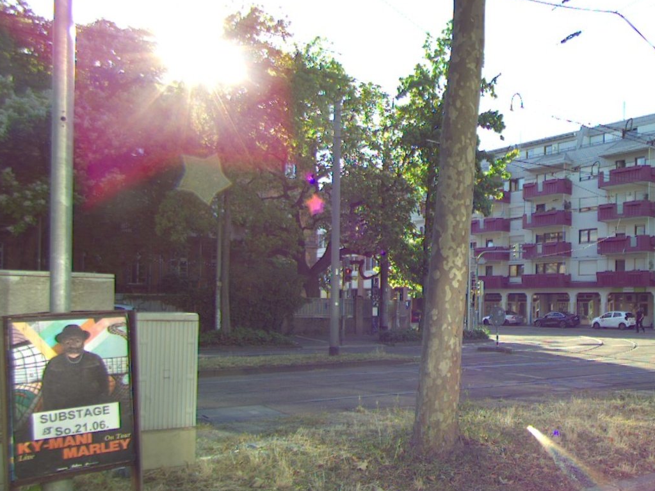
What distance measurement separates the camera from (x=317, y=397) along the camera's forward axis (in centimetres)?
1004

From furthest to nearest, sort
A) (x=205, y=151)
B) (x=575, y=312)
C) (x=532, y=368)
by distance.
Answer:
(x=575, y=312) → (x=205, y=151) → (x=532, y=368)

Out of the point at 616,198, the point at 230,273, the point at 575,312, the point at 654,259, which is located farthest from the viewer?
the point at 575,312

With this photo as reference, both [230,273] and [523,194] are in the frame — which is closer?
[230,273]

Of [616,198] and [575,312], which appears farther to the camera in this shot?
[575,312]

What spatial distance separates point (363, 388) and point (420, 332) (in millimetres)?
6159

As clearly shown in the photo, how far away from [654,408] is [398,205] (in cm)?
2119

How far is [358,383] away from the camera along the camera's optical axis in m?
11.7

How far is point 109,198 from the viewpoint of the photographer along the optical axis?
31009mm

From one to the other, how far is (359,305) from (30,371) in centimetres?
2831

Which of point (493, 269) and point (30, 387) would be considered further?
point (493, 269)

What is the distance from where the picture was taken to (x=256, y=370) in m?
13.9

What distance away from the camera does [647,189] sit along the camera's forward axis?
48.9 meters

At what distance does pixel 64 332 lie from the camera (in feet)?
12.5

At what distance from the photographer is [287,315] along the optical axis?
29.7 m

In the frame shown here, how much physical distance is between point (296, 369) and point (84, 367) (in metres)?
10.6

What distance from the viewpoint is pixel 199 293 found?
27789 millimetres

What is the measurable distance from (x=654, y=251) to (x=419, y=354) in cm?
5090

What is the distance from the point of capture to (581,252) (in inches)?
2146

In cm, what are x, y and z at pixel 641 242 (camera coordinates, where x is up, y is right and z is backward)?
(36, 2549, -4823)

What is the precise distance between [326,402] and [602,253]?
1946 inches

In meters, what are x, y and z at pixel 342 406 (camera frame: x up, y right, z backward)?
(-2.31, 0.24, -9.38)

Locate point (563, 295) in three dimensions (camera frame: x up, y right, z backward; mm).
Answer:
(-4662, 23520, -59960)
